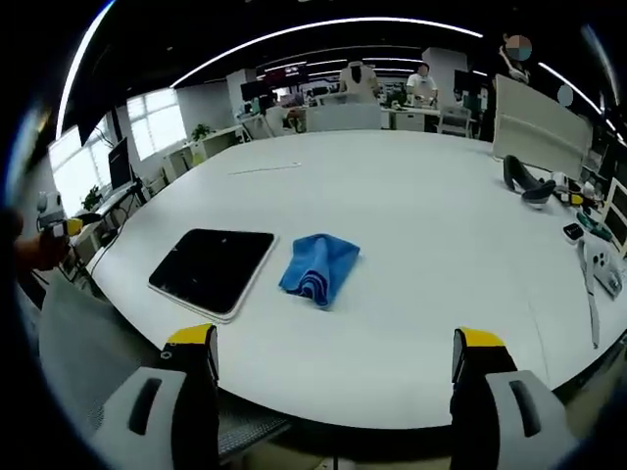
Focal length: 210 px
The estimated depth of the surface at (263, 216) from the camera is 38.4cm.
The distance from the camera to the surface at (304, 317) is 21.1cm.
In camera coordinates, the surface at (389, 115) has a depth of 267.3cm.
